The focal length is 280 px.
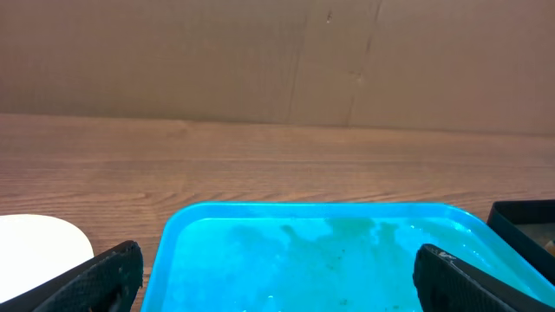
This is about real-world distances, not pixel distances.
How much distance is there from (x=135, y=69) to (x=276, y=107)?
0.937ft

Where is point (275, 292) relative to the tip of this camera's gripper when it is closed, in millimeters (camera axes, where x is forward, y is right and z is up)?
(173, -2, -96)

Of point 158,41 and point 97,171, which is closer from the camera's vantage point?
point 97,171

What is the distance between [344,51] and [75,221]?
534 mm

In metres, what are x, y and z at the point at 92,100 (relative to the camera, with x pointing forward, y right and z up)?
(0.549, -0.366, 0.110)

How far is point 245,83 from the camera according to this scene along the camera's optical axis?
578mm

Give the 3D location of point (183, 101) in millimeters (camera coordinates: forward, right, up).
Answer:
(579, -195, 113)

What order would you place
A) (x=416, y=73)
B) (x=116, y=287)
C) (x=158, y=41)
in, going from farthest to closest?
(x=416, y=73), (x=158, y=41), (x=116, y=287)

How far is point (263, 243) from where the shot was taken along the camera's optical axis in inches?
12.63

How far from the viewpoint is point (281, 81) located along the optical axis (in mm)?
588

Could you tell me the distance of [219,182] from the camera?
0.419 meters

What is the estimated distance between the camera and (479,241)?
1.197 feet

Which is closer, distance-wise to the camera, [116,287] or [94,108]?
[116,287]

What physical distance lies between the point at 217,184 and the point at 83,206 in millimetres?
167

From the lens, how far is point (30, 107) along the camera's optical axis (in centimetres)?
54.2

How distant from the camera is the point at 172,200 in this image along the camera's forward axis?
371 mm

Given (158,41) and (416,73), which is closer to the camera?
(158,41)

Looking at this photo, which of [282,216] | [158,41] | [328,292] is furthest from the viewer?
[158,41]

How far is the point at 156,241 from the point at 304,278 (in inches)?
6.51

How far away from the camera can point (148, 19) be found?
49.2 cm

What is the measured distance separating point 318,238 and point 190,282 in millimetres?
151

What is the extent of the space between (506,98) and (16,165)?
1.011 m

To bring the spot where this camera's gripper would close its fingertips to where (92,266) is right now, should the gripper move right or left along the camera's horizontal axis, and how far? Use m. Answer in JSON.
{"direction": "left", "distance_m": 0.047}

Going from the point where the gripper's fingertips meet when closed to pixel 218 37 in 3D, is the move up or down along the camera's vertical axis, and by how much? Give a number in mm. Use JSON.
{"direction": "up", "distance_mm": 257}

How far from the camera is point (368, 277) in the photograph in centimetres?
29.5

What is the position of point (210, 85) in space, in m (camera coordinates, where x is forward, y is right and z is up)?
(0.569, -0.137, 0.144)

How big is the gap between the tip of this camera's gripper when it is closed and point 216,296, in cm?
19.6
